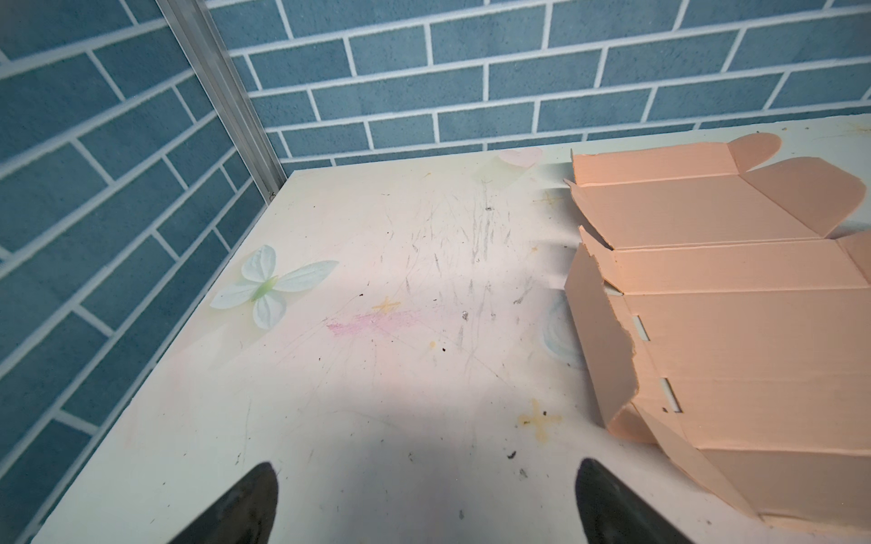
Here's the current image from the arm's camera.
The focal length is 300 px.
**Question:** Against the doubled cardboard at (727, 344), is the pale butterfly at (258, 288) positioned right or left in this shot?
Options: right | left
**Answer:** left

**Question:** in terms of distance from the camera, is the doubled cardboard at (727, 344) farther or closer than the pale butterfly at (258, 288)?
Options: closer | farther
**Answer:** closer

